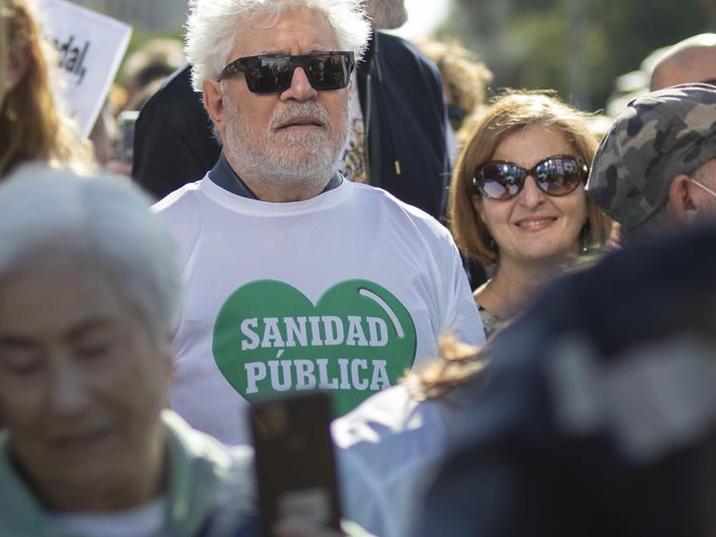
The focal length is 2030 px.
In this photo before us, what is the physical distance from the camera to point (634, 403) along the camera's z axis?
167 cm

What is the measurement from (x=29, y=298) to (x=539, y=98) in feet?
9.37

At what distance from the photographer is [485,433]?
68.0 inches

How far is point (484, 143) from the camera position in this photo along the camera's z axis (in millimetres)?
5226

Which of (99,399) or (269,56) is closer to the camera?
(99,399)

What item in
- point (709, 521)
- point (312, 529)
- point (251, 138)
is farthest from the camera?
point (251, 138)

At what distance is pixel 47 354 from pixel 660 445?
112cm

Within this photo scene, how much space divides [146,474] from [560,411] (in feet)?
3.44

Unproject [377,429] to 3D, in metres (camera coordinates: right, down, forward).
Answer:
(0.03, 0.22, 2.85)

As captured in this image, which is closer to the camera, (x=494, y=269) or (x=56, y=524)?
(x=56, y=524)

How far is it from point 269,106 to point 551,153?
78cm

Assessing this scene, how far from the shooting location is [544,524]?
168cm

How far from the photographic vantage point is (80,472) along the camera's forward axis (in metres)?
2.58

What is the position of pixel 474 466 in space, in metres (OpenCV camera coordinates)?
(0.10, 0.17, 1.73)

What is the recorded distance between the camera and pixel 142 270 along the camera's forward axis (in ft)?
8.59

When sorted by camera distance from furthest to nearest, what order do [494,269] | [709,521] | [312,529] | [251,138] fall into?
[494,269], [251,138], [312,529], [709,521]

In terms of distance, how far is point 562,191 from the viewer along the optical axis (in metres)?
5.14

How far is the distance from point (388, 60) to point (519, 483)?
4.27 m

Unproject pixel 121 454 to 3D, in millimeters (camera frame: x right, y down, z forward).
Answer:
(-303, 238, 2604)

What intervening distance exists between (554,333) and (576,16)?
44.0m

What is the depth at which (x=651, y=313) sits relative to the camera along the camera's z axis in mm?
1690

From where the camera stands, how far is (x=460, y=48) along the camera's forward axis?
810 cm

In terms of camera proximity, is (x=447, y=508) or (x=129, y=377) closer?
(x=447, y=508)
